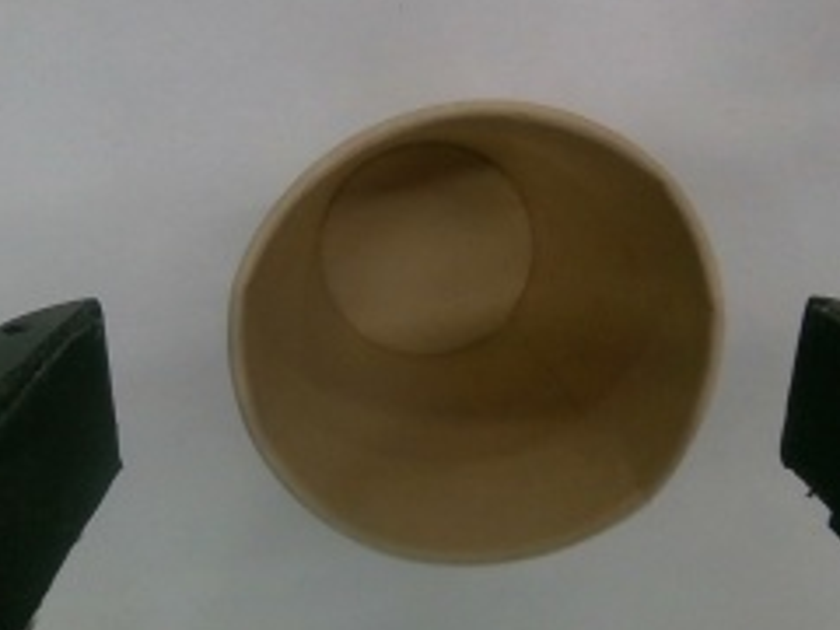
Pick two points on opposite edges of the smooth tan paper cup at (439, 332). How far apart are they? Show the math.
Physical size ≈ 7.3 cm
Edge pixels: (232, 332), (719, 332)
Apparent size = 719 - 232 = 487 px
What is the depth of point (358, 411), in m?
0.152
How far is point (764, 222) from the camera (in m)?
0.193
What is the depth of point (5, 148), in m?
0.179
